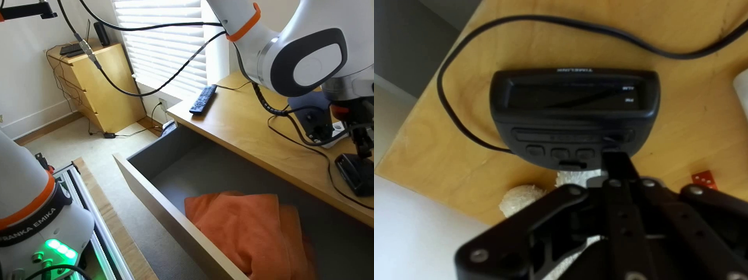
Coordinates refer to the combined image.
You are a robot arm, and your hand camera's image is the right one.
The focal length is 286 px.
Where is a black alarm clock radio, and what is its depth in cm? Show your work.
Pixel: (562, 120)
Edges: (492, 119), (655, 119)
Size in pixels = 655 - 492 = 163 px
Physical size ~ 9.2 cm
Depth = focal length * physical size / size in pixels = 286 * 9.2 / 163 = 16.1 cm
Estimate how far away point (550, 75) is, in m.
0.161
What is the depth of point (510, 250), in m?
0.088
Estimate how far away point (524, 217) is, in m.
0.103
